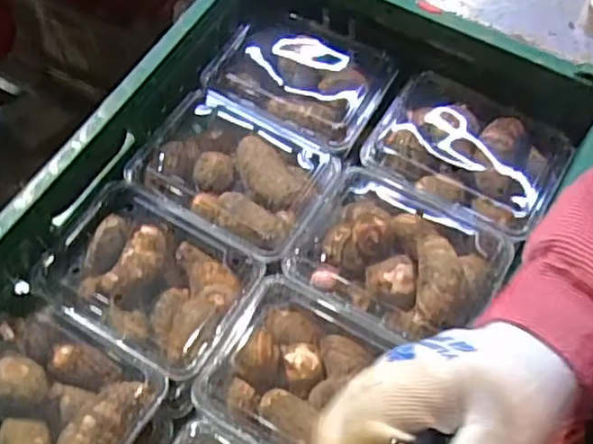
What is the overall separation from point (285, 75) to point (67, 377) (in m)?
0.393

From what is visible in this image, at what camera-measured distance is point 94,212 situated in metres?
0.600

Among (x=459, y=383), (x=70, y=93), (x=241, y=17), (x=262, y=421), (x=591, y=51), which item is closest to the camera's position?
(x=459, y=383)

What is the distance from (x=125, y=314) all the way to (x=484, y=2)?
1.503ft

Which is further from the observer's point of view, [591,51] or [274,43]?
[274,43]

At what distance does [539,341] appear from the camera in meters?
0.299

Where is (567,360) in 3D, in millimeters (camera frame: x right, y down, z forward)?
(120, 62, 294)

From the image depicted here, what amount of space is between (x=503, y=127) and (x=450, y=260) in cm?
16.5

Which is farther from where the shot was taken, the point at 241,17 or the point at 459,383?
the point at 241,17

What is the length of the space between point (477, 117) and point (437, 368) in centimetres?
43.0

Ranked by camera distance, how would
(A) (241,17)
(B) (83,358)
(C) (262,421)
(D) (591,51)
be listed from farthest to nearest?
(A) (241,17) → (D) (591,51) → (B) (83,358) → (C) (262,421)

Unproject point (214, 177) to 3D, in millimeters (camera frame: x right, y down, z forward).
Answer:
(-78, -42, 624)

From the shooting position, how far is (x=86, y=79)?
1608mm

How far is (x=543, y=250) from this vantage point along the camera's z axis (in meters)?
0.335

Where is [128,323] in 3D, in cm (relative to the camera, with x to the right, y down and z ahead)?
(-14.4, 8.6, 55.6)

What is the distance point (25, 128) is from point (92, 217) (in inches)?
44.19

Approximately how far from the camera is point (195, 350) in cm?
53.9

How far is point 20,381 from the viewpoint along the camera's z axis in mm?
523

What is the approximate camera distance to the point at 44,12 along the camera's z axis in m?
1.401

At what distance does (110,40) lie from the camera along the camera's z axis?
141.1 cm

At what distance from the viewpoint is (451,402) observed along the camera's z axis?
27.0 cm

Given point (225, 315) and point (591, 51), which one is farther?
point (591, 51)

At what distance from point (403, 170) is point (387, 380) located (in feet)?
1.254
